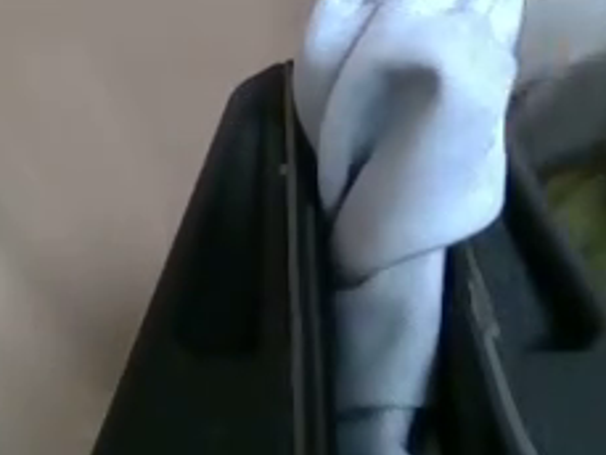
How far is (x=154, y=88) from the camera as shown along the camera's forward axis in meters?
0.917

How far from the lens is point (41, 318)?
952 mm

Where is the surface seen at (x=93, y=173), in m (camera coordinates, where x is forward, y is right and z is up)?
(0.916, -0.222, 0.058)

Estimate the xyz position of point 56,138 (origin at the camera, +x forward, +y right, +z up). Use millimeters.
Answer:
(868, -249, 90)

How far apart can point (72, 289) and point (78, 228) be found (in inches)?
3.01

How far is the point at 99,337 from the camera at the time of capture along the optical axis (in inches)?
40.67

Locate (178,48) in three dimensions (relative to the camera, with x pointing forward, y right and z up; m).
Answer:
(0.922, -0.134, 0.194)

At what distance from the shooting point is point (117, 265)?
1.004 metres

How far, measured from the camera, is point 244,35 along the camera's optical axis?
97.9 centimetres

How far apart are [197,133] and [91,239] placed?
16.7 cm

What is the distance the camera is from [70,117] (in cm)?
86.2

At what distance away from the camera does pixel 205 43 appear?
0.946m

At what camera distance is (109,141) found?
2.967ft

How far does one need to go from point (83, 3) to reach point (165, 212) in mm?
286

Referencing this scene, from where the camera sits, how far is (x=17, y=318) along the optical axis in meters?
0.927
